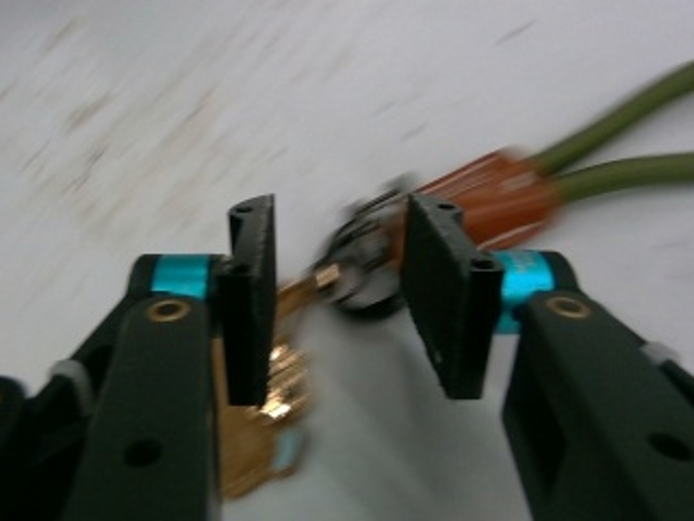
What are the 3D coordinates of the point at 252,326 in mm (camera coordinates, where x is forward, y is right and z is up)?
(80, -16, -11)

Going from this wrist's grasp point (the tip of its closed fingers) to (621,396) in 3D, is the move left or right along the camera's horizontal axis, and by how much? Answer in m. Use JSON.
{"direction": "right", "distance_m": 0.035}

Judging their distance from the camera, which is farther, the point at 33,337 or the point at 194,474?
the point at 33,337

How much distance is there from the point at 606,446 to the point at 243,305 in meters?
0.054

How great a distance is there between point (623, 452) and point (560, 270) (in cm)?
3.9

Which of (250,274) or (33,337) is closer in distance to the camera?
(250,274)

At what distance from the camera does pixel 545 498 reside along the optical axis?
0.070m

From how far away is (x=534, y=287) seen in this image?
84 millimetres

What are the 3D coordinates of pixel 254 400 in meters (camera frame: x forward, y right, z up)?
(0.086, -0.017, -0.026)

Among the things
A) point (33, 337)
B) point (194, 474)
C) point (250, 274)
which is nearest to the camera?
point (194, 474)

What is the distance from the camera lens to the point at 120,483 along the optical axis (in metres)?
0.044

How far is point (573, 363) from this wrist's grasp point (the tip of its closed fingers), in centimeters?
5.8

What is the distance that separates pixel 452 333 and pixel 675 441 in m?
0.036

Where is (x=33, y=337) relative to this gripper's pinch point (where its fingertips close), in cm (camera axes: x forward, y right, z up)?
(4.8, -11.2, -2.2)

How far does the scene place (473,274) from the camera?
3.12 inches

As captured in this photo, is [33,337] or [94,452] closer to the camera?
[94,452]

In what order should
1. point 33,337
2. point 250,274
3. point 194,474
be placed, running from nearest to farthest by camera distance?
point 194,474 → point 250,274 → point 33,337

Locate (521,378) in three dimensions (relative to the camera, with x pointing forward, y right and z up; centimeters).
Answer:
(7.8, 2.8, -1.9)

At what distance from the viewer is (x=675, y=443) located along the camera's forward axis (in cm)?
5.5

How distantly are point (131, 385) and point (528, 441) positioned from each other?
5.9 centimetres

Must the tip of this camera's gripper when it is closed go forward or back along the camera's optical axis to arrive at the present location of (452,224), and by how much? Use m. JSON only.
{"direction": "back", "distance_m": 0.018}

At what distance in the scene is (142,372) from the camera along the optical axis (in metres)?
0.058

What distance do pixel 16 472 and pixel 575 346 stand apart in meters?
0.073

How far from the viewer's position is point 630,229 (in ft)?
0.433

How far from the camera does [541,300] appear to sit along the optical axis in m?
0.078

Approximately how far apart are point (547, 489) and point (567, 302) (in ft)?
0.092

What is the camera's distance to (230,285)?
78 millimetres
